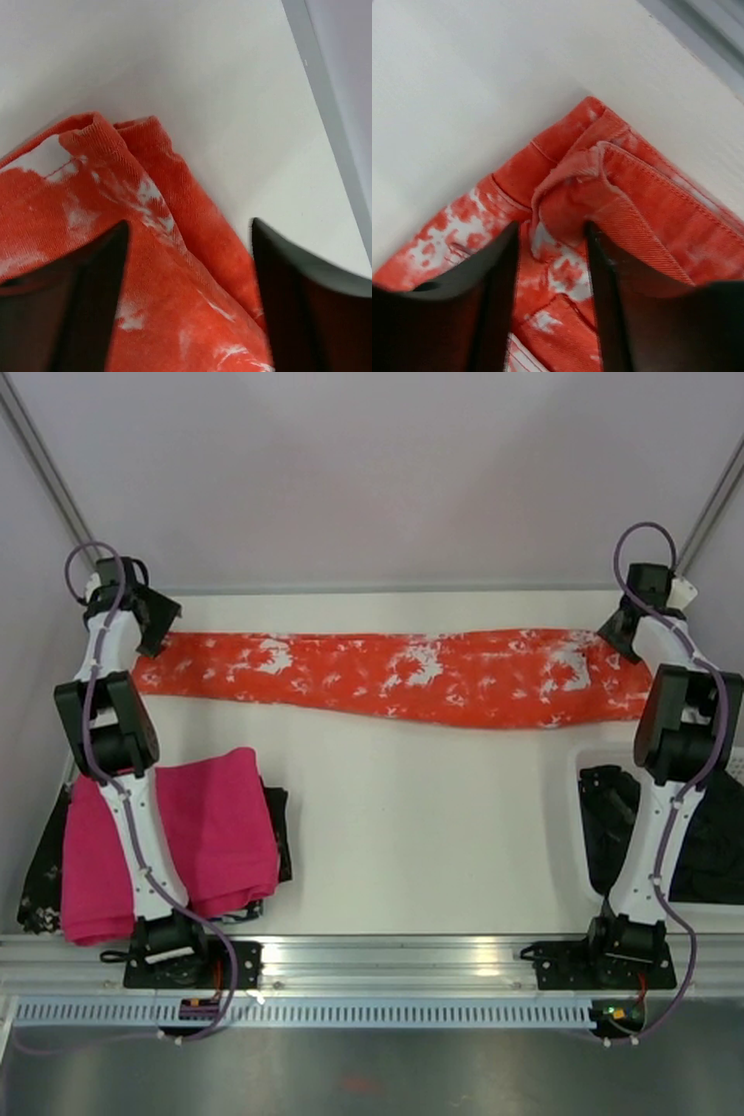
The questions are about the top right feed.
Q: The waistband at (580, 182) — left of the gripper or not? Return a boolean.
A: False
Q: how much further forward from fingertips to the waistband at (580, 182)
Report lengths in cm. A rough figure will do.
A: Around 1 cm to go.
